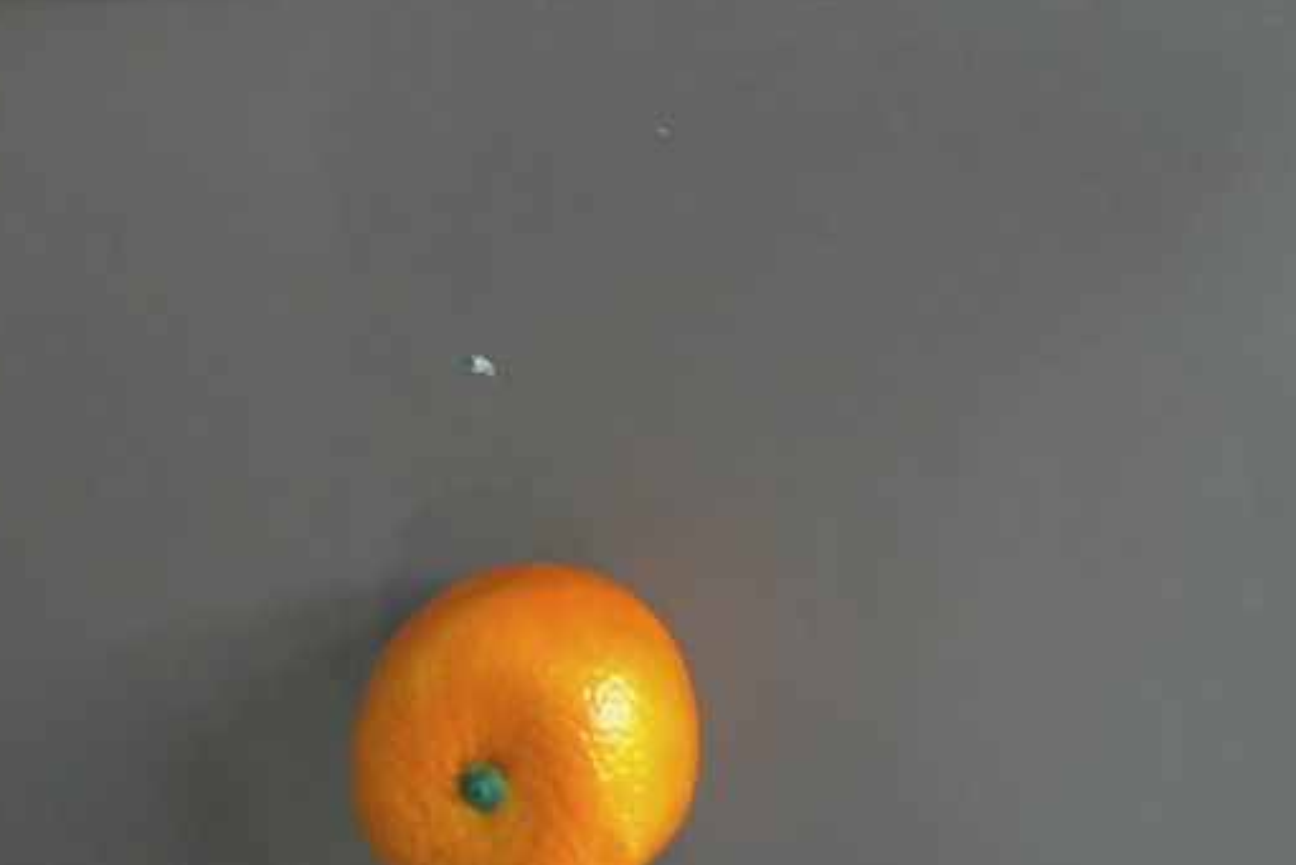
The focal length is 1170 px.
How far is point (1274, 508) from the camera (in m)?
0.27
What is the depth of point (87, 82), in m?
0.29
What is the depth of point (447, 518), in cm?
28.6
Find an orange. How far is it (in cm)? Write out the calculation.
Position in the image: (526, 739)
Endpoints: (353, 745), (696, 745)
Apparent span = 696 − 353 = 343 px
Real span ≈ 6.8 cm
Depth = focal length × real span ÷ apparent span = 1170 × 6.8 ÷ 343 = 23.2 cm
